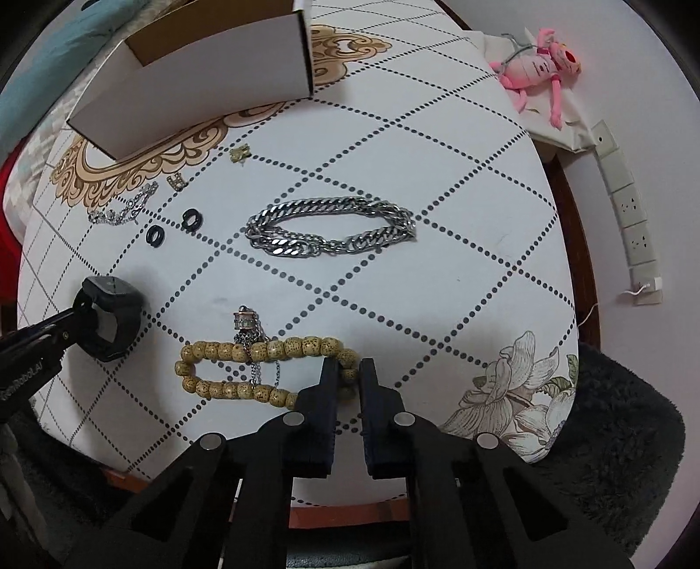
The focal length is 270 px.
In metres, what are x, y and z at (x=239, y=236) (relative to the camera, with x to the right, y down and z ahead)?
(-0.058, -0.033, 0.135)

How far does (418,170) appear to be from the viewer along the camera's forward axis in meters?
0.138

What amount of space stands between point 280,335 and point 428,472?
3.74 inches

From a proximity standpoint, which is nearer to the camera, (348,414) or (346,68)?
(348,414)

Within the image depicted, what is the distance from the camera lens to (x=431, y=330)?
0.130m

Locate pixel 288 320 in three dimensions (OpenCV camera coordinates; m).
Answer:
(-0.030, 0.011, 0.130)

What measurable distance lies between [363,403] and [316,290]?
62 millimetres

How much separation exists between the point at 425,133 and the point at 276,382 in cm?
16.8

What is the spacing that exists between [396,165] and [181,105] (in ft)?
0.491

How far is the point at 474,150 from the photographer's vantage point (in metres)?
0.139

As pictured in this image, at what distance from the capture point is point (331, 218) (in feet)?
0.443

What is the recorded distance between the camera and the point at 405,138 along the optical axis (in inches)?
5.51

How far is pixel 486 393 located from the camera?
0.126m

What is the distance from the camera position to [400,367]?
0.128 meters

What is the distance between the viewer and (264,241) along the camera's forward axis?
13.2 centimetres

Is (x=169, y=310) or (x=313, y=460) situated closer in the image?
(x=313, y=460)

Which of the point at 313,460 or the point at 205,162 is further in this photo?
the point at 205,162

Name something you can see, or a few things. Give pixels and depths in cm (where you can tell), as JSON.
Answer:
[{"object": "chunky silver curb-link chain", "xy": [332, 227]}, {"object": "white dotted-lattice tablecloth", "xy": [459, 196], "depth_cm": 13.6}, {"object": "open white cardboard box", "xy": [197, 82]}, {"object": "barrel charm", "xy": [249, 333], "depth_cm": 12.9}]
